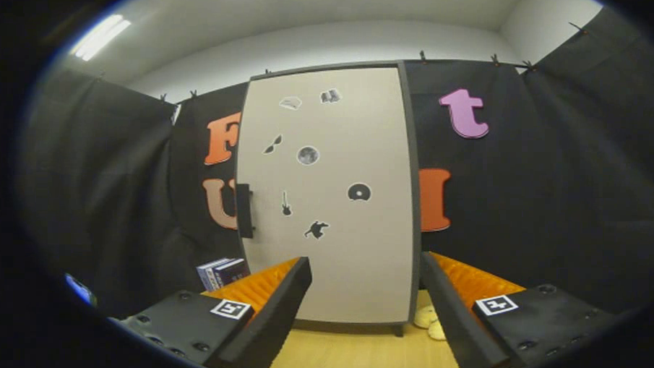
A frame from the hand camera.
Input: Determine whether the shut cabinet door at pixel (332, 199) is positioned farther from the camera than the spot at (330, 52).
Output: Nope.
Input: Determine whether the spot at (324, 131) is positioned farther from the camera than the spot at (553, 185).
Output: Nope.
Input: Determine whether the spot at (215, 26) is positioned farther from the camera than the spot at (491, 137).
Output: Yep.
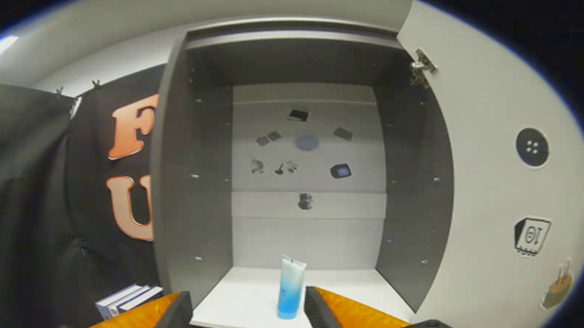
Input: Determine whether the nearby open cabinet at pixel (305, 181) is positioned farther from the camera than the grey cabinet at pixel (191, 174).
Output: Yep.
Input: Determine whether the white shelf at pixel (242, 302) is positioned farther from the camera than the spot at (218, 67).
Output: Nope.
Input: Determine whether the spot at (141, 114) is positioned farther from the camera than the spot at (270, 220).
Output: Yep.
